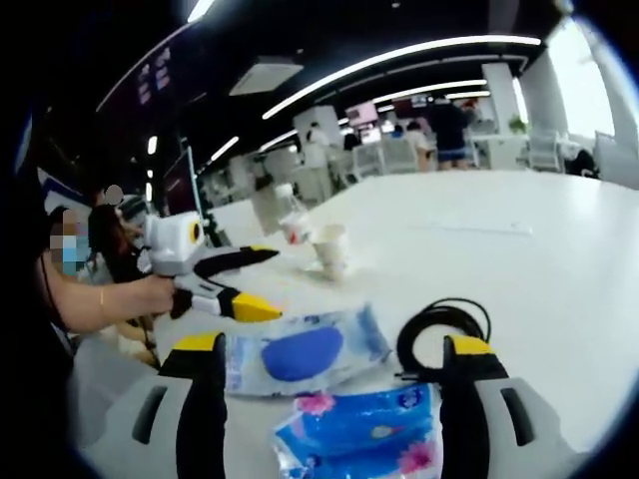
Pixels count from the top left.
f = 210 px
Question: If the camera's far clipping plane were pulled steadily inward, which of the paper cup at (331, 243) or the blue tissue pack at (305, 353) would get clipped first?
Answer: the paper cup

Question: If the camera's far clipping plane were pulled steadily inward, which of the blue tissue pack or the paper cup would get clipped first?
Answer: the paper cup

